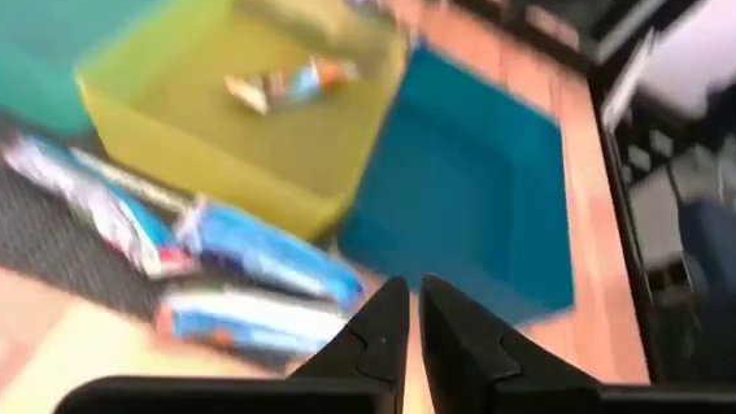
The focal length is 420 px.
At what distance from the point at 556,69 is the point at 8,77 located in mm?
746

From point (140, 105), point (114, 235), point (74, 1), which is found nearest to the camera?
point (114, 235)

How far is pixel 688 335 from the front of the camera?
424mm

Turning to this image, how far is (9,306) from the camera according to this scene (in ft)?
0.706

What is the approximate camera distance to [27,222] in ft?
0.793

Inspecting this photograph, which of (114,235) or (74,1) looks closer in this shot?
(114,235)

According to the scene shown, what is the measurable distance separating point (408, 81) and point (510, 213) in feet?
0.600

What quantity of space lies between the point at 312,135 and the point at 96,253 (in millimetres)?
201

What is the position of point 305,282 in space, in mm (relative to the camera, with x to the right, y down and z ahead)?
(-41, 49, 273)

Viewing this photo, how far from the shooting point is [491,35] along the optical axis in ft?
2.296

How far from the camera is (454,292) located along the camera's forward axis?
0.297 ft

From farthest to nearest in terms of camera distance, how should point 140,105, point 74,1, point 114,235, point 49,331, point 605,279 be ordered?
point 605,279 > point 74,1 > point 140,105 > point 114,235 > point 49,331

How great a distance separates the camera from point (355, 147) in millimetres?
401

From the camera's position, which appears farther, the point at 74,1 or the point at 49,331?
the point at 74,1

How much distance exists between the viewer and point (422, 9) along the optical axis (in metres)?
0.649

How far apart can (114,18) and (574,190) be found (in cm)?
53.5

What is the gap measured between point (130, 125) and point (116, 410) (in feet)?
0.892

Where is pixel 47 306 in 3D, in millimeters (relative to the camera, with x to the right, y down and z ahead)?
(-175, 54, 223)

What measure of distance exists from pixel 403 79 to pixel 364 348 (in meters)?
0.441

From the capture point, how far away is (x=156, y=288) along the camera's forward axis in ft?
0.827

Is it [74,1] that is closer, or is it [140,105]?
[140,105]

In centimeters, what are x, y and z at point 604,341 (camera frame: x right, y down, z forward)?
(22.4, 12.8, 39.6)

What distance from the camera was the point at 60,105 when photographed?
0.899ft
